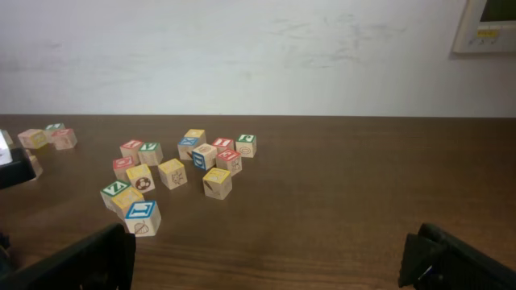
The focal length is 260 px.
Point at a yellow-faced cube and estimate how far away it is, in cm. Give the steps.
Position in the image: (172, 172)
Edge pixels: (167, 161), (178, 185)
Size in pixels = √((178 − 167)² + (185 − 161)²) = 26 px
True size ≈ 4.0 cm
Distance = focal length × true size / size in pixels = 260 × 4.0 / 26 = 40.0 cm
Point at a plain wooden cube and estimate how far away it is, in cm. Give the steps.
Position in the image: (218, 184)
Edge pixels: (217, 168), (217, 198)
Size in pixels = 198 − 168 = 30 px
True size ≈ 4.2 cm
Distance = focal length × true size / size in pixels = 260 × 4.2 / 30 = 36.4 cm
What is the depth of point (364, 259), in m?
0.278
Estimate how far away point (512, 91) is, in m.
0.550
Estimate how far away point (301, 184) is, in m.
0.393
